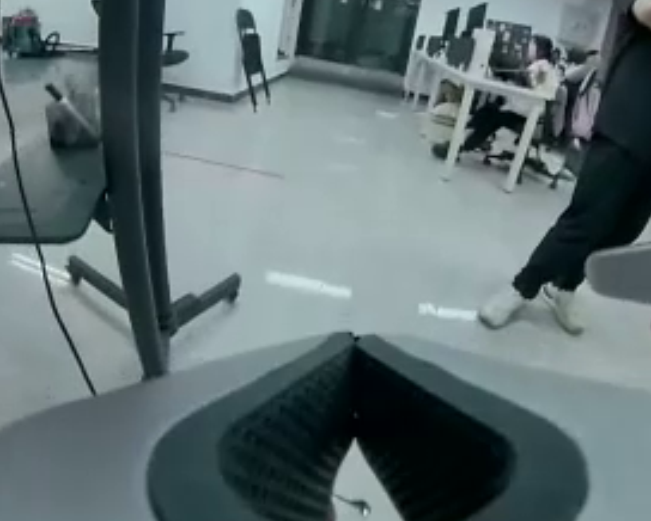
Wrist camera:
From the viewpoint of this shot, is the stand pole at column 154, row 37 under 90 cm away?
yes
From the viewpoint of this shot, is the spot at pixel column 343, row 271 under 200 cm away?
yes
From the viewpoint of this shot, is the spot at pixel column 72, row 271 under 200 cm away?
yes
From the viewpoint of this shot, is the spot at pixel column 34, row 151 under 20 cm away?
no
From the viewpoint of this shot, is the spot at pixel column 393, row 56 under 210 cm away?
no
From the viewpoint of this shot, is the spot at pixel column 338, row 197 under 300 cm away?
yes
